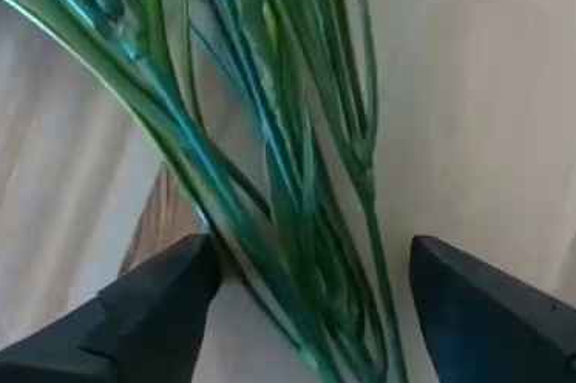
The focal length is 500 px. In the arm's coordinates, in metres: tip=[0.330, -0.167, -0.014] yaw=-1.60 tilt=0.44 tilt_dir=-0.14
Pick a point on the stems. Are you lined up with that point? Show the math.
Stems: at (281, 201)
Where the gripper would land: (315, 262)
Offset right in the picture ≈ -0.008 m
Offset up in the picture ≈ 0.013 m
Picture right, in the arm's axes = (cos(yaw), sin(yaw)) = (cos(-1.60), sin(-1.60)) = (-0.029, -1.000)
Picture up, in the arm's axes = (-sin(yaw), cos(yaw)) = (1.000, -0.029)
Move = offset right × picture right + offset up × picture up = -0.008 × (-0.029, -1.000) + 0.013 × (1.000, -0.029) = (0.013, 0.008) m
Target = tip + move = (0.330, -0.167) + (0.013, 0.008) = (0.343, -0.159) m
Distance to move = √(0.013² + 0.008²) = 0.015 m
Lined up (within 0.02 m)? 0.015 < 0.02, so yes
